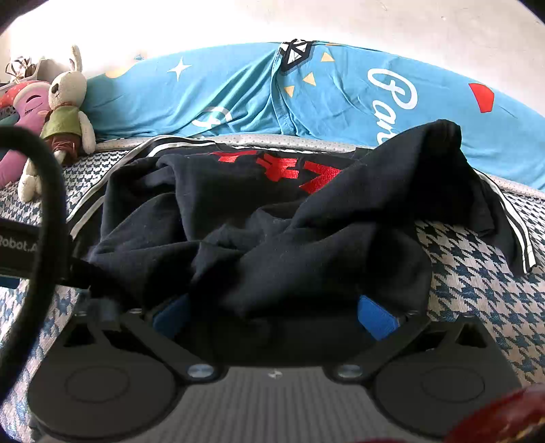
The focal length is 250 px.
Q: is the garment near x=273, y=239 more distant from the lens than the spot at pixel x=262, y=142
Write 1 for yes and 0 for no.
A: 0
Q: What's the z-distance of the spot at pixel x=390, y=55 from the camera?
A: Around 293 mm
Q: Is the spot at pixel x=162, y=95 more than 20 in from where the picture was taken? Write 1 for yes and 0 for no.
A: 0
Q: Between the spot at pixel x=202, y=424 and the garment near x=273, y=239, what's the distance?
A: Around 115 mm
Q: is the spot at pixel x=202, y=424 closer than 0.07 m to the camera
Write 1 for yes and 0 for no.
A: 1
